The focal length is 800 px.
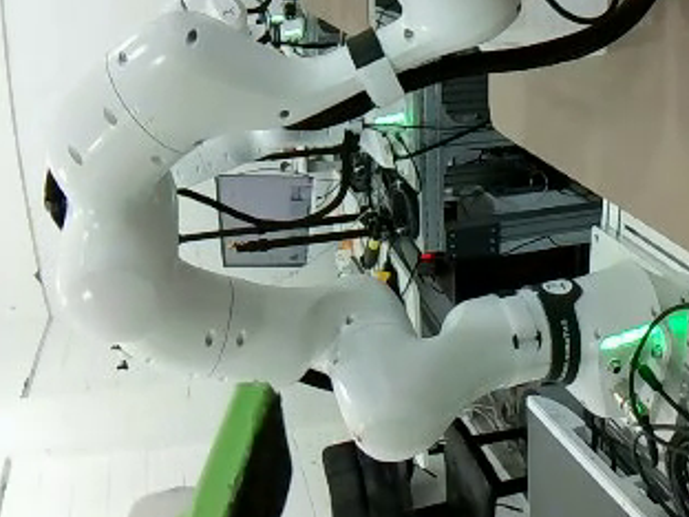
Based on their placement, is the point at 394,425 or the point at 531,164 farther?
the point at 531,164

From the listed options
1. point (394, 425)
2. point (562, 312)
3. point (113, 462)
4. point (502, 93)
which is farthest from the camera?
point (113, 462)

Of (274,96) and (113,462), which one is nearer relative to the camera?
(274,96)

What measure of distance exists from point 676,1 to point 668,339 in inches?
17.32

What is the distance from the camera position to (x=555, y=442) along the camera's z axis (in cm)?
110.4

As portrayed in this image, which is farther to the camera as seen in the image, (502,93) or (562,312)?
(502,93)

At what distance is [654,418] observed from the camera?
2.972ft

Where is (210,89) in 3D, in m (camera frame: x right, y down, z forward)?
(-0.104, -0.126, 0.594)

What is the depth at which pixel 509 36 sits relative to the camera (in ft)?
2.756

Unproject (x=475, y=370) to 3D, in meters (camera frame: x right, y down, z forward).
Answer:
(0.139, 0.121, 0.845)

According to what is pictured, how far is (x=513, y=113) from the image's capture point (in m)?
0.931

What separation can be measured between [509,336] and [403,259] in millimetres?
1225

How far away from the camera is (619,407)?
2.930ft

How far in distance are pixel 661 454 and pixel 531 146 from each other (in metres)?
0.408

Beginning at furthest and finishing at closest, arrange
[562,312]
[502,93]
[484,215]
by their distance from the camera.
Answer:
[484,215], [502,93], [562,312]

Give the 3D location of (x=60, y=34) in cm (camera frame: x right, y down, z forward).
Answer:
(-182.5, -135.2, 469.7)

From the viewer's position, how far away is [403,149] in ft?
6.246

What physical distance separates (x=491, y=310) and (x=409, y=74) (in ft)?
1.124

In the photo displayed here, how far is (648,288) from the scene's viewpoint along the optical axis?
2.904 ft

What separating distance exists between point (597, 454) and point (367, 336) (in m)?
0.410

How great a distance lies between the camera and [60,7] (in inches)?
182.75

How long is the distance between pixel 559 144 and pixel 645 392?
0.328 m

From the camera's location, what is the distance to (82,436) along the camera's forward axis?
4.085 metres
